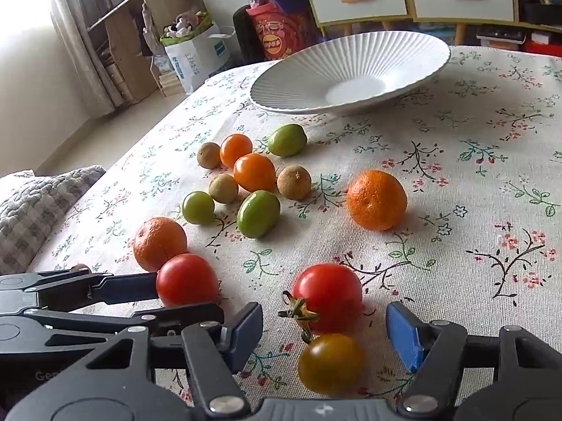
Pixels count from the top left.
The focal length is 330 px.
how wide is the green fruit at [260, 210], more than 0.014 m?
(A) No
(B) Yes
(B) Yes

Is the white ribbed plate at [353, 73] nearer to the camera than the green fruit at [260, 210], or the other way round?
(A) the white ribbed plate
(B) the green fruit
(B) the green fruit

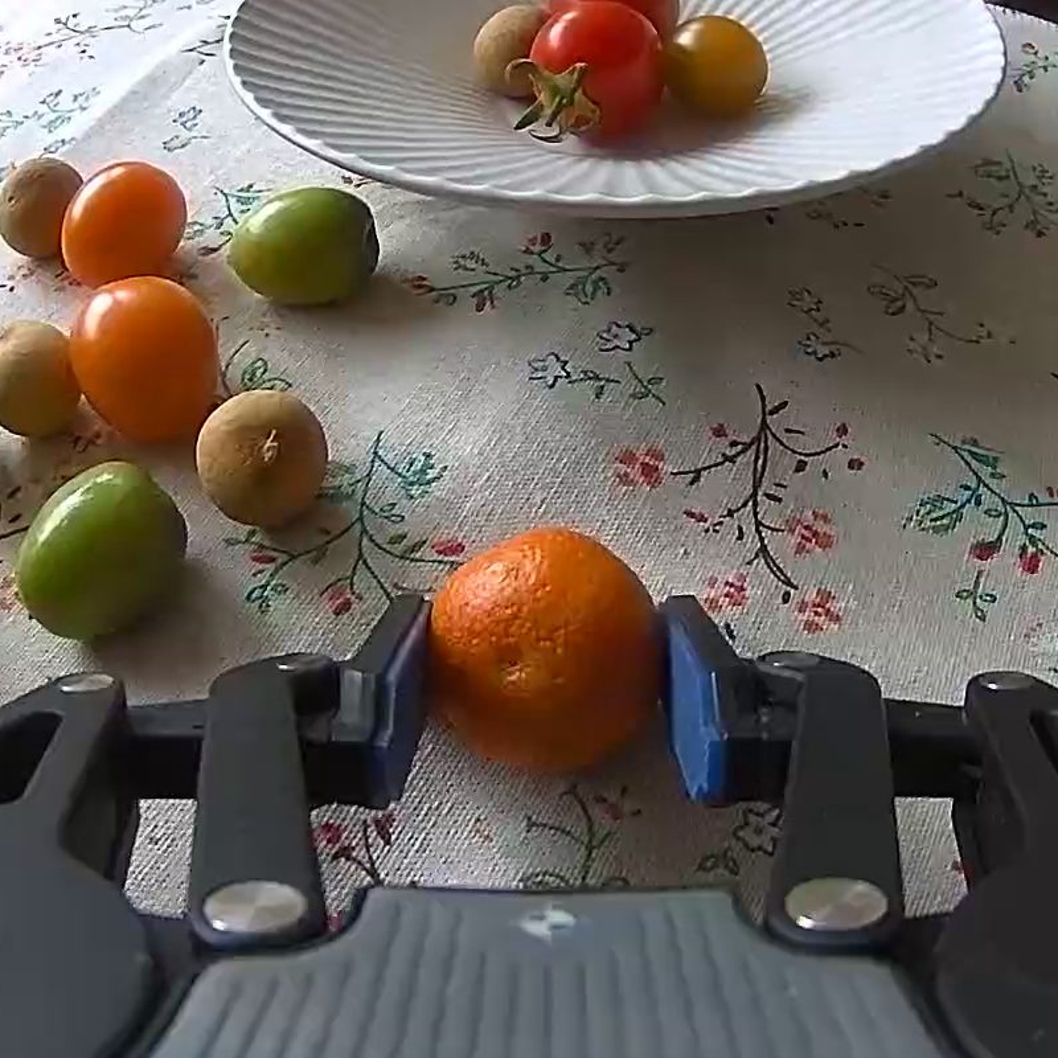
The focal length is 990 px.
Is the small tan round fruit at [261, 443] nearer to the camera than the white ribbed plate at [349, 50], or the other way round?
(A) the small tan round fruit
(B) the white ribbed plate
(A) the small tan round fruit

